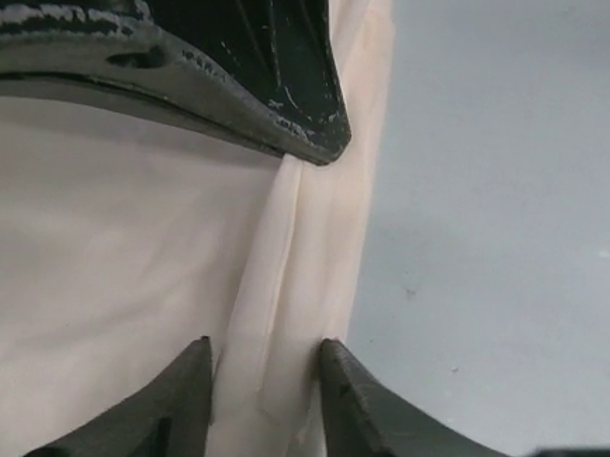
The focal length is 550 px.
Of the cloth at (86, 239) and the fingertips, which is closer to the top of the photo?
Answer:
The cloth at (86, 239).
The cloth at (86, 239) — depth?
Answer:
Approximately 16.5 cm.
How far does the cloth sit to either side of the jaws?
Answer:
5.3 cm left.
